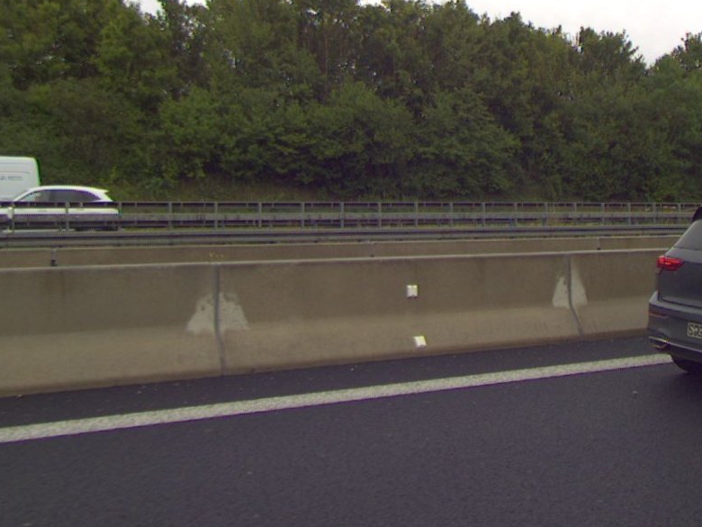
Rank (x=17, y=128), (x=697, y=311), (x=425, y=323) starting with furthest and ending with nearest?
1. (x=17, y=128)
2. (x=425, y=323)
3. (x=697, y=311)

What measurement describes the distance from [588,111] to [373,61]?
1469 centimetres

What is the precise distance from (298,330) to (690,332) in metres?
3.19

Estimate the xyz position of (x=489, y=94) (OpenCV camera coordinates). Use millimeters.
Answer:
(8812, -10321, 55395)

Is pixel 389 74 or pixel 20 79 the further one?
pixel 389 74

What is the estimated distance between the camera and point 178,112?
144ft

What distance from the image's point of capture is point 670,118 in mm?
58792

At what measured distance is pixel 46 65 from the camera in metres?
45.3

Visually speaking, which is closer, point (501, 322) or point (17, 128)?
point (501, 322)

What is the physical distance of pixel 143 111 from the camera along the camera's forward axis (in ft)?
148

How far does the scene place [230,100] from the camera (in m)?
44.3

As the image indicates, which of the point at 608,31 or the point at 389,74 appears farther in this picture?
the point at 608,31

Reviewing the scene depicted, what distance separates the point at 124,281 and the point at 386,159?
4335cm

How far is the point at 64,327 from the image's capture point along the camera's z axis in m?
6.42

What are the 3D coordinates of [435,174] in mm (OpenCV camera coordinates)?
(4815, -4867, 50027)

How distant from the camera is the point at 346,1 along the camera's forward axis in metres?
50.0

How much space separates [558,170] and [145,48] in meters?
26.3

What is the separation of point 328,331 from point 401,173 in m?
42.7

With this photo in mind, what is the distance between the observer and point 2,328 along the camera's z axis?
6.23 metres

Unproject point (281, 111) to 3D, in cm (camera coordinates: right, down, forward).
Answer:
(-359, -760, 4588)

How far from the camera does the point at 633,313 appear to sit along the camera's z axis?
537cm

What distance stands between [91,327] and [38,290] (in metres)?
0.46

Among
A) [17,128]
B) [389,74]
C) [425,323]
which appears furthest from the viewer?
[389,74]
